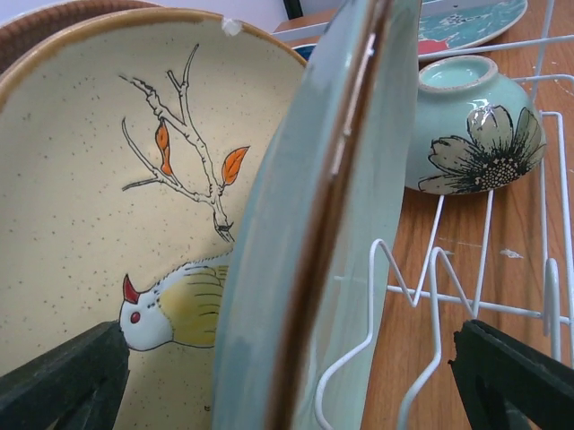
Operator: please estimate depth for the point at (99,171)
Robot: 9.7 cm
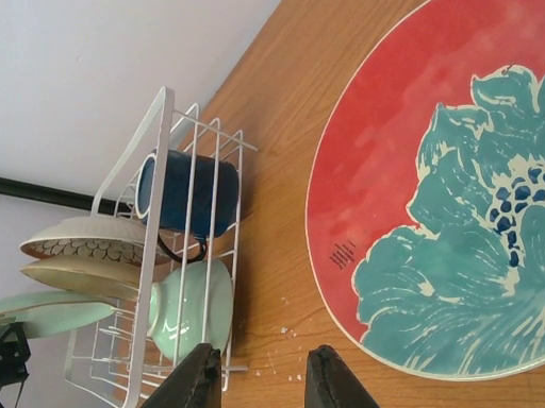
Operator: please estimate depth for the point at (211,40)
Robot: 56.7 cm
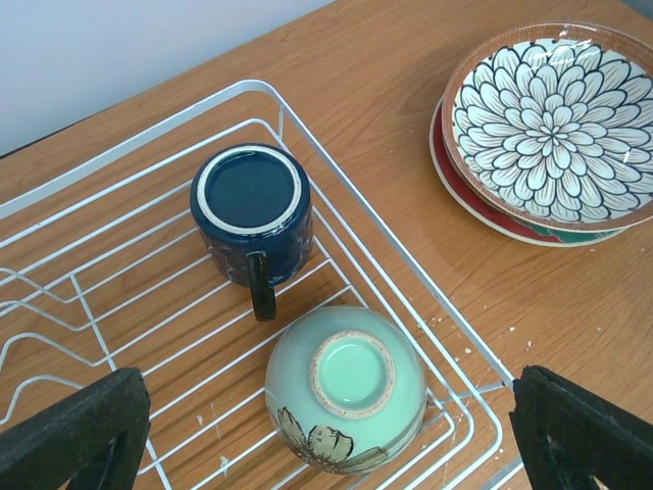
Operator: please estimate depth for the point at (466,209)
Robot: 39.0 cm
